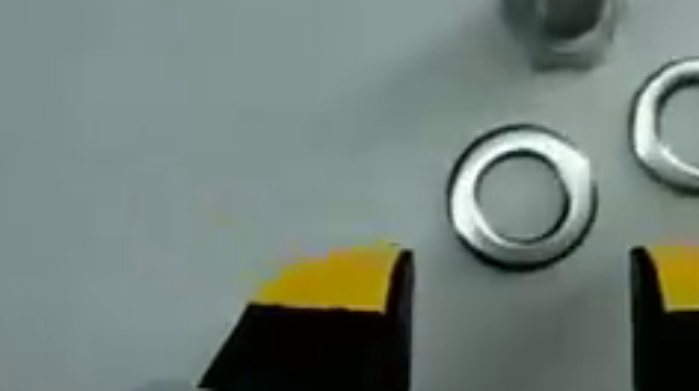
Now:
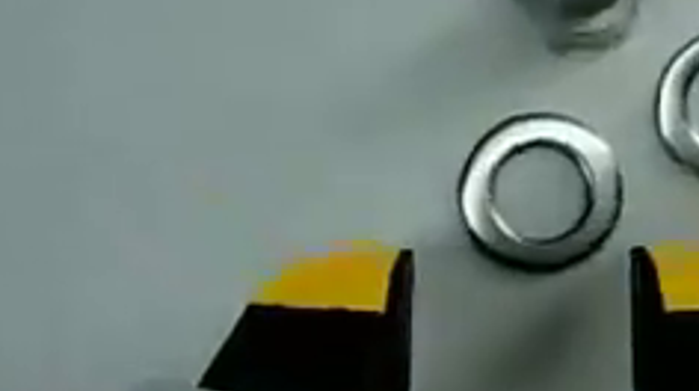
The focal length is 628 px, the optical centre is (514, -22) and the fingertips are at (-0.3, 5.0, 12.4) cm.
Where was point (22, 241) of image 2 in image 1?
[28, 239]
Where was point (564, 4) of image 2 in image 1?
[547, 26]
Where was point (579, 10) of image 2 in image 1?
[560, 32]
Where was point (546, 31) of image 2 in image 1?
[529, 50]
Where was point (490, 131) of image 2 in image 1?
[475, 141]
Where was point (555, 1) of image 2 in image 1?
[540, 22]
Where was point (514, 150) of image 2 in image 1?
[497, 159]
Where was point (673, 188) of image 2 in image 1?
[645, 200]
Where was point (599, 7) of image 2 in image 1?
[580, 30]
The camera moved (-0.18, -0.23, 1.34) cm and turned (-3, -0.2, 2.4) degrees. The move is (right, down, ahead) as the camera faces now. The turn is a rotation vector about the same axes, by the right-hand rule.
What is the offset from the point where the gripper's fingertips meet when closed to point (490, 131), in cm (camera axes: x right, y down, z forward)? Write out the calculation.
In image 1: (475, 141)
Lens distortion: small
With the camera's turn undone = (475, 141) rotated by (3, 0.2, -2.4) degrees = (484, 108)
Parallax in y = 108 - 131 = -23 px
Pixels from centre = 108 - (-22) = 130 px
Depth = (focal length * move down - pixels from centre * move ahead) / parallax = (628 * (-0.23) - 130 * 1.34) / (-23) = (-144.44 - 174.2) / (-23) = -318.64 / (-23) = 13.9 cm
Right of the camera = (x - centre x) * depth / focal length = (490 - 514) * 13.9 / 628 = -0.5 cm
Down from the camera = (y - centre y) * depth / focal length = (131 - (-22)) * 13.9 / 628 = 3.4 cm
From the fingertips = (right, down, depth) - fingertips = (-0.5, 3.4, 13.9) - (-0.3, 5.0, 12.4) = (-0.2, -1.6, 1.5) cm
Would the fingertips close on that exact spot? maybe
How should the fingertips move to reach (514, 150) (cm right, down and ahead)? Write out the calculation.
In image 1: (497, 159)
Lens distortion: too large to triangulate
Estimated depth ~ 13.8 cm
Right of the camera = (x - centre x) * depth / focal length = (514 - 514) * 13.8 / 628 = 0.0 cm
Down from the camera = (y - centre y) * depth / focal length = (150 - (-22)) * 13.8 / 628 = 3.8 cm
From the fingertips = (right, down, depth) - fingertips = (0.0, 3.8, 13.8) - (-0.3, 5.0, 12.4) = (0.3, -1.2, 1.4) cm
Would the fingertips close on that exact spot? maybe
